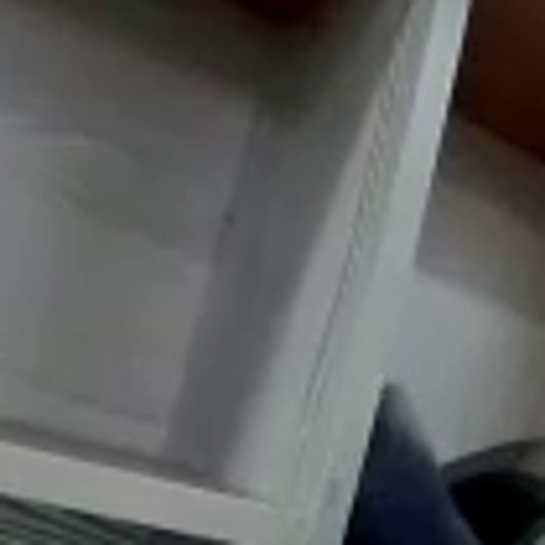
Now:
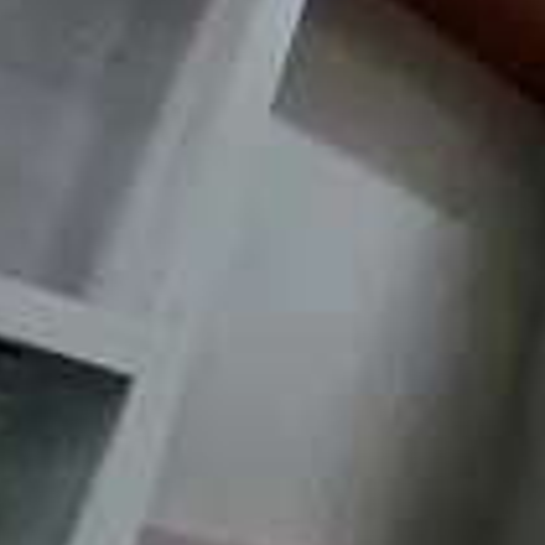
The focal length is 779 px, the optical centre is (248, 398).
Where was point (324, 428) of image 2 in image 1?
hidden
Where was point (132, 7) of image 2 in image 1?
[243, 164]
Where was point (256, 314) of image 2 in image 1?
hidden
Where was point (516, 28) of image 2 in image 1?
out of view
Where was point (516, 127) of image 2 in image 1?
out of view
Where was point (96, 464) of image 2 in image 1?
out of view
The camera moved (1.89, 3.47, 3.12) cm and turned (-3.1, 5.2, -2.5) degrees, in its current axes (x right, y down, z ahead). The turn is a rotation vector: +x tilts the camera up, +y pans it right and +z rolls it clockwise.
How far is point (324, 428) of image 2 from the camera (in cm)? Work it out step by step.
Same point in image 1: hidden, so can't triangulate
Depth by eye ~ 35.2 cm
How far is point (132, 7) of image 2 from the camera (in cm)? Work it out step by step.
Same point in image 1: (243, 164)
Lens distortion: too large to triangulate
Depth by eye ~ 28.6 cm
